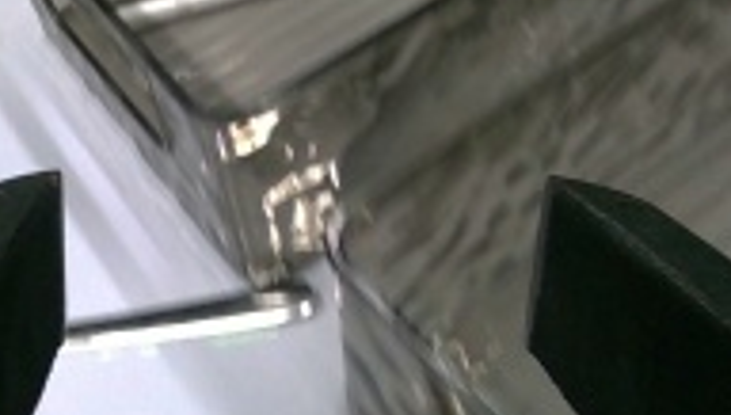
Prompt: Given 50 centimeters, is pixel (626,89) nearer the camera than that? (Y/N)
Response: Y.

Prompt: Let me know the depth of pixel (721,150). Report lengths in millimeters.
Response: Its depth is about 261 millimeters.

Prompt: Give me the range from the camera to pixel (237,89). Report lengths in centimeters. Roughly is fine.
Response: 28 centimeters or so.

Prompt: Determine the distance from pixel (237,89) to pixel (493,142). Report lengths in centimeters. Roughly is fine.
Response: Approximately 12 centimeters.

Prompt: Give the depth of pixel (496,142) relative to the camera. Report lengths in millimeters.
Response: Around 184 millimeters.

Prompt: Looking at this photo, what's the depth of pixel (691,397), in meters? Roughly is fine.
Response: Around 0.08 meters.

